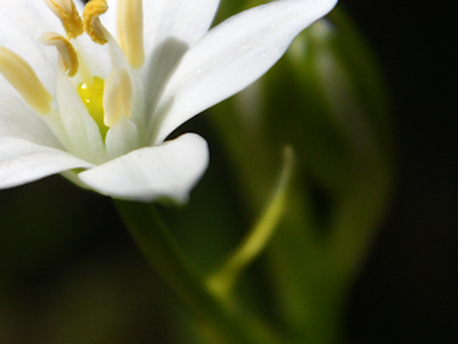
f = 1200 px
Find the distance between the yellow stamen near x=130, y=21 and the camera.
About 2.7 inches
